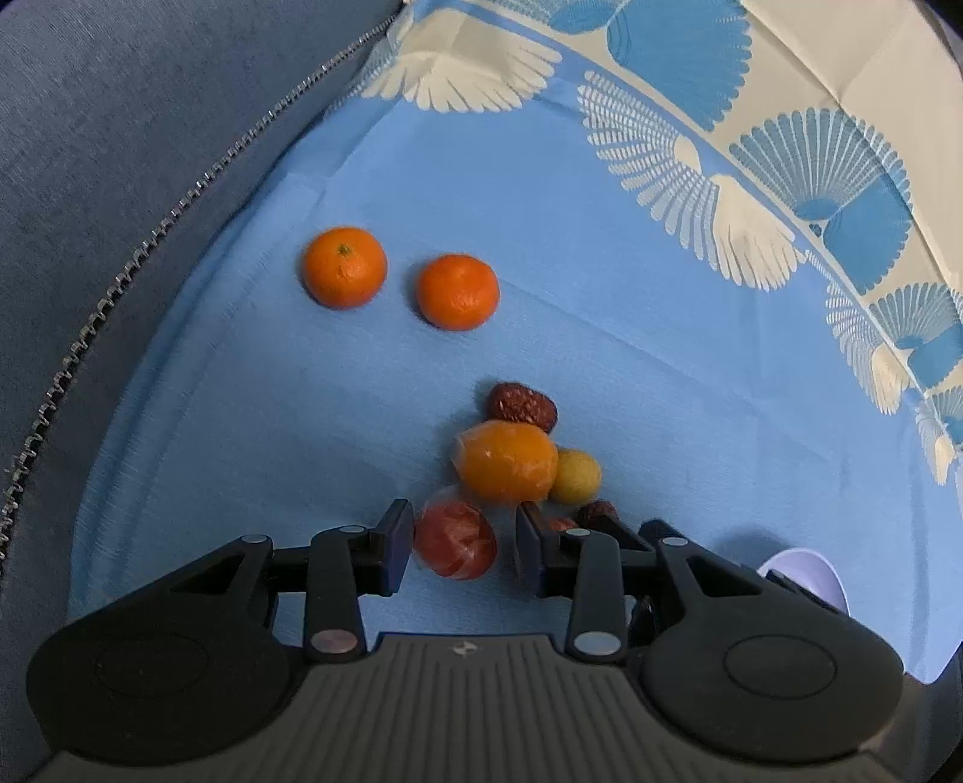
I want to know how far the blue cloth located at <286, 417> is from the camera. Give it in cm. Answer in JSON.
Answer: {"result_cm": 17.8}
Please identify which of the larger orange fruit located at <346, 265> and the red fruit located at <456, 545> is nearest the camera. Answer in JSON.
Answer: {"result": "red fruit"}
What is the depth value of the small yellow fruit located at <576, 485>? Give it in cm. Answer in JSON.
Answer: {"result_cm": 19.2}
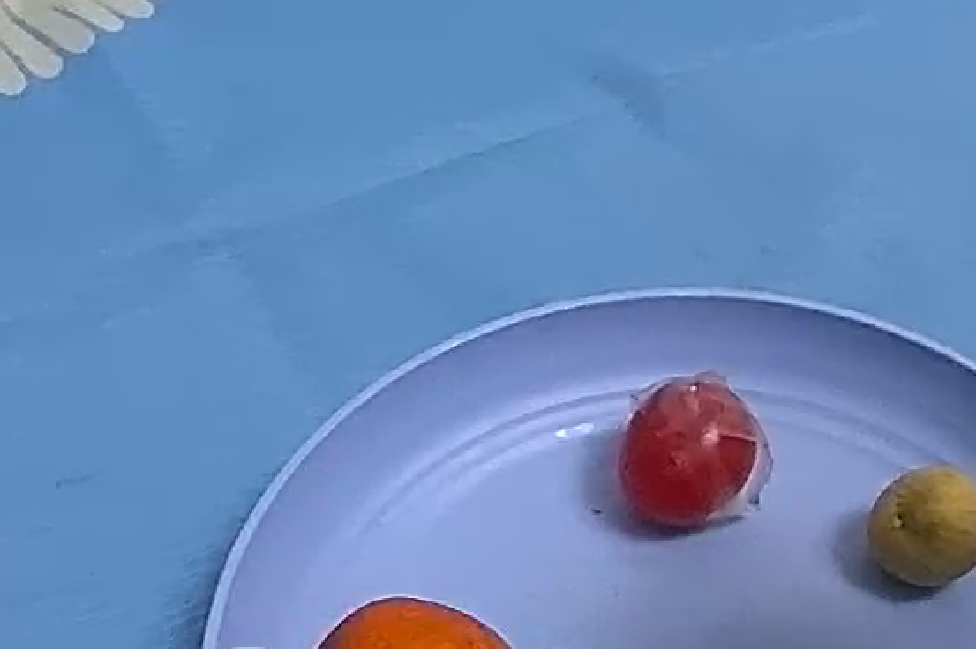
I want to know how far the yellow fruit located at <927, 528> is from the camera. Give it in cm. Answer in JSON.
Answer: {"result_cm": 26.4}
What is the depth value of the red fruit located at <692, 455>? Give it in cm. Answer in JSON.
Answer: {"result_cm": 28.2}
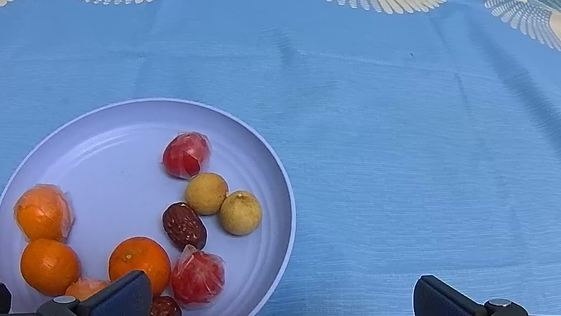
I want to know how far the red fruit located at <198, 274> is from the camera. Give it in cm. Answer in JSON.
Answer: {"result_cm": 21.0}
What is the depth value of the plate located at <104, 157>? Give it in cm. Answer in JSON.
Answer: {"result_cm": 28.7}
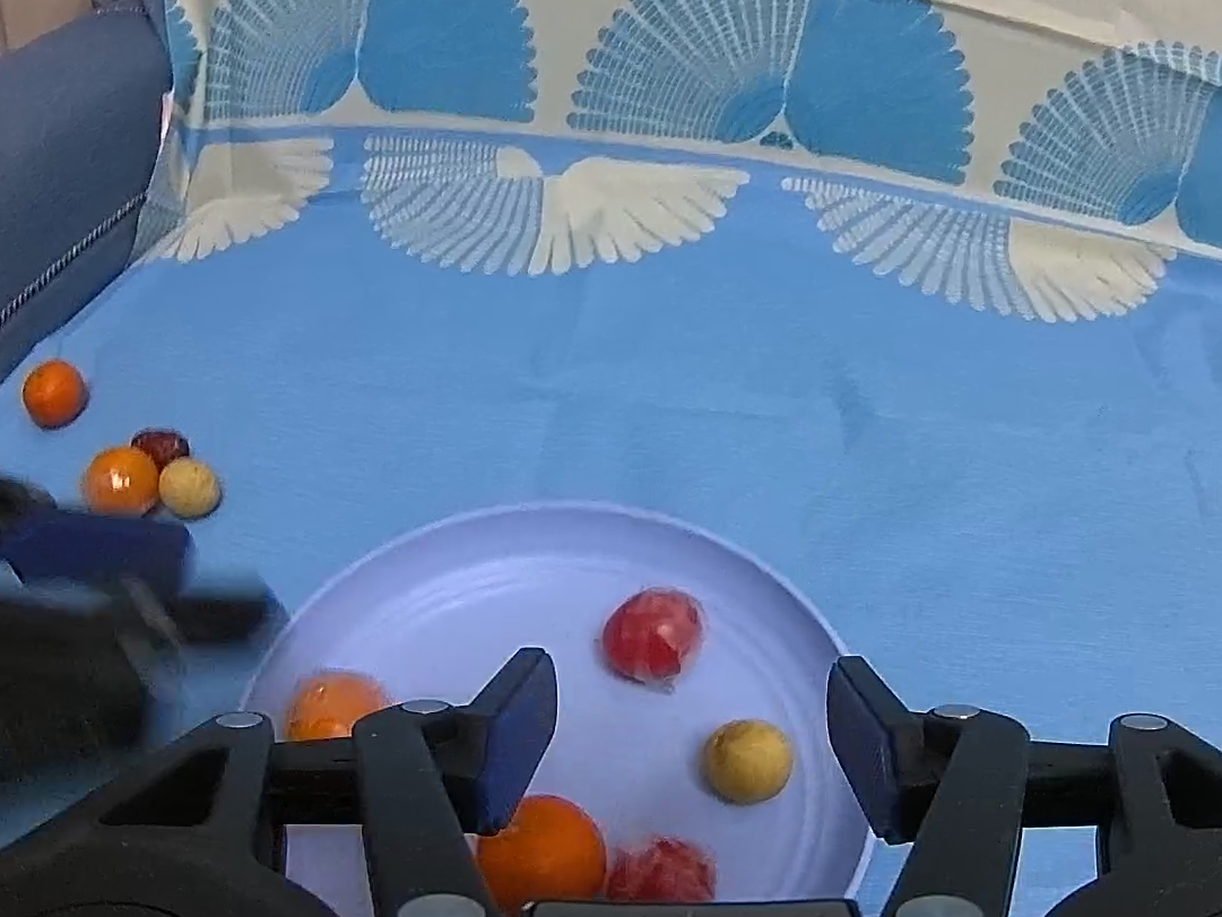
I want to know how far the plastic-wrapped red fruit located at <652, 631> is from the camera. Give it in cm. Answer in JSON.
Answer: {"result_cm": 27.0}
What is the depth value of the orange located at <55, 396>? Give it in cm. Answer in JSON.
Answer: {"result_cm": 35.8}
